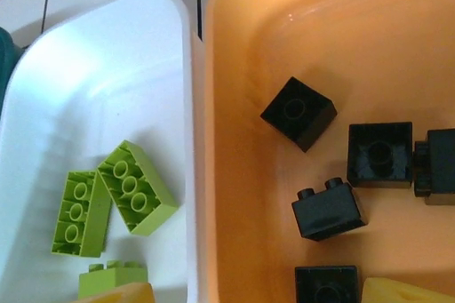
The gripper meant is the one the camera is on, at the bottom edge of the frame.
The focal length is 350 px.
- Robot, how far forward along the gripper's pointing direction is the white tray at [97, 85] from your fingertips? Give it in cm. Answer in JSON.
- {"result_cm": 24.1}
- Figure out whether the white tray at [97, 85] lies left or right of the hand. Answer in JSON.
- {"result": "left"}
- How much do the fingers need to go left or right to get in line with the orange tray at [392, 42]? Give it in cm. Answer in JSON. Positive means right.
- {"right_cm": 8.8}
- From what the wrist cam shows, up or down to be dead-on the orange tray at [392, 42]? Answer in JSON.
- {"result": "up"}
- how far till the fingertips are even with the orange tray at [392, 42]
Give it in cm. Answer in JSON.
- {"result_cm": 16.5}
